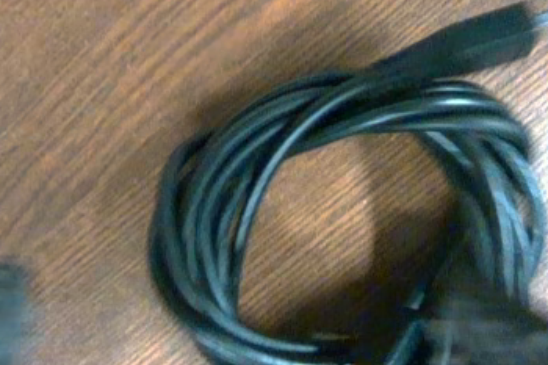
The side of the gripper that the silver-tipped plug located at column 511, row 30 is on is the right.
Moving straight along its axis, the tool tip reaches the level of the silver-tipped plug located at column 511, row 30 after 6.6 centimetres.
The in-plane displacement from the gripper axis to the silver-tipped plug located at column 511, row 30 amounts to 7.5 centimetres to the right and 3.0 centimetres up.
